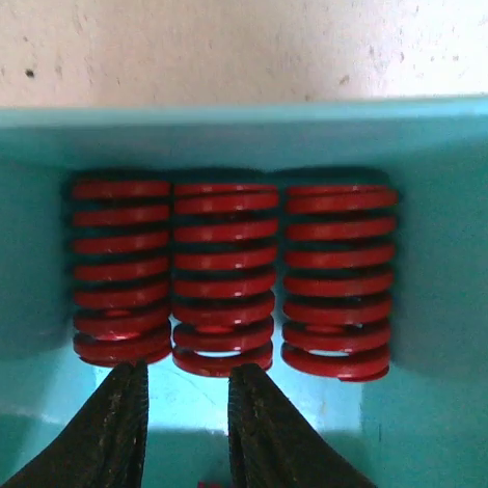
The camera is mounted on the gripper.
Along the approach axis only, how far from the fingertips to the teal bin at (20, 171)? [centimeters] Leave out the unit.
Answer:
2.8
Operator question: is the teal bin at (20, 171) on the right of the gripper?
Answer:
no
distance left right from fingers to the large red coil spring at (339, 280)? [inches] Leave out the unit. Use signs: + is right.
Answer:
+1.6
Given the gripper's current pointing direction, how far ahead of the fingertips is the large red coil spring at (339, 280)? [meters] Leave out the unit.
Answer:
0.024
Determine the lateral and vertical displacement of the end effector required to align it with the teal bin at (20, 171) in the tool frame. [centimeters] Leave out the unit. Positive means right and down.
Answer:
(-4.4, -4.4)
